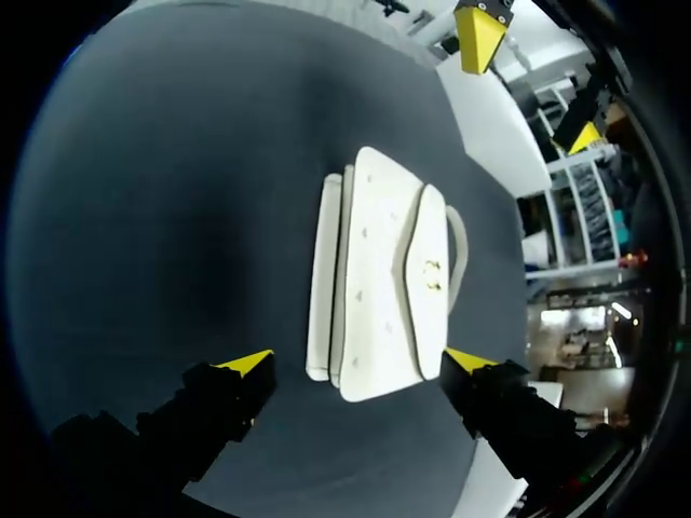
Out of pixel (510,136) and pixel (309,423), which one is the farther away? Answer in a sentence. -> I'd go with pixel (510,136).
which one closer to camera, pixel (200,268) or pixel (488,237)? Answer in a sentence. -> It's pixel (200,268).
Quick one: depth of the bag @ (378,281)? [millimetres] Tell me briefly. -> Approximately 168 mm.
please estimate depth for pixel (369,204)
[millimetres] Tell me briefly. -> Somewhere near 171 mm.
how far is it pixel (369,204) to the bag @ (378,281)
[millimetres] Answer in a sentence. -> It's about 59 mm.
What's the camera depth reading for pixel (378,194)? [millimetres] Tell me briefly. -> Approximately 178 mm.
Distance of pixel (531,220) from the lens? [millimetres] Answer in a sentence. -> The camera is 2286 mm from pixel (531,220).
